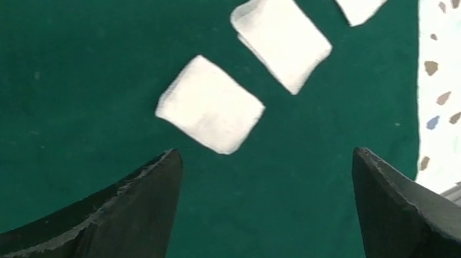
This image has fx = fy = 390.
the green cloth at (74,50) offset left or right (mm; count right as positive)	-116
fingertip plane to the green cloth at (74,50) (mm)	87
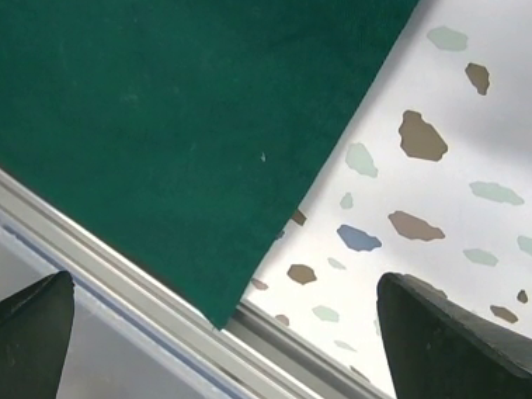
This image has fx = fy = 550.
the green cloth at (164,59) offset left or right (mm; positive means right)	-25
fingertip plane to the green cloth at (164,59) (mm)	110
